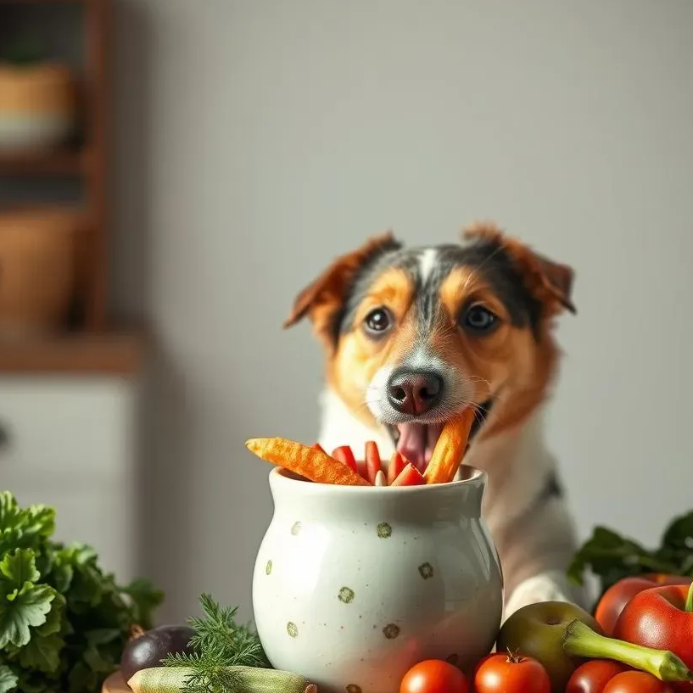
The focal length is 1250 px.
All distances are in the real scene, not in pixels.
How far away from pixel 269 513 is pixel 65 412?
79cm

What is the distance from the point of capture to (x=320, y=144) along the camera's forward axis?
3.47 meters

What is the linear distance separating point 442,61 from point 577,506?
1.29m

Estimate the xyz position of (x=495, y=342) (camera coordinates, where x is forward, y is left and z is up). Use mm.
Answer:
(1505, -179, 5)

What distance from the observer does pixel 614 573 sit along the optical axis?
1200 millimetres

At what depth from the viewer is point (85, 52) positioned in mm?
3408

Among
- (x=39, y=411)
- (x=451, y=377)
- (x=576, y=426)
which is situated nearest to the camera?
(x=451, y=377)

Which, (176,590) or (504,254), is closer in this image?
(504,254)

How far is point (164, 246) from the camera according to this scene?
137 inches

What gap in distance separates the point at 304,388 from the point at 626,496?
955 mm

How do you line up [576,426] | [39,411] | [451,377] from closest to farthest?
[451,377] → [39,411] → [576,426]

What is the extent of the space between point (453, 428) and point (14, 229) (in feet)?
7.68

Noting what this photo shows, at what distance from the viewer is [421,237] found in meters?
3.48

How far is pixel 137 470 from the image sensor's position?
3.29 meters

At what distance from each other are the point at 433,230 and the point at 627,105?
633 mm

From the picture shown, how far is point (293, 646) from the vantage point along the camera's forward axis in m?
0.90

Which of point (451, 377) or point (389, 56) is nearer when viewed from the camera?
point (451, 377)

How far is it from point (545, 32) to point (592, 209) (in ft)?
1.64

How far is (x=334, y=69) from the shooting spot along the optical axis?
346 cm

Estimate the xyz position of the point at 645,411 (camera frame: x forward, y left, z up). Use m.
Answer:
(3.51, -0.84, -0.18)

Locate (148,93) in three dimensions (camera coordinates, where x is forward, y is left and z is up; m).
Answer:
(3.43, 0.54, 0.69)

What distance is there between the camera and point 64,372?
2.97m
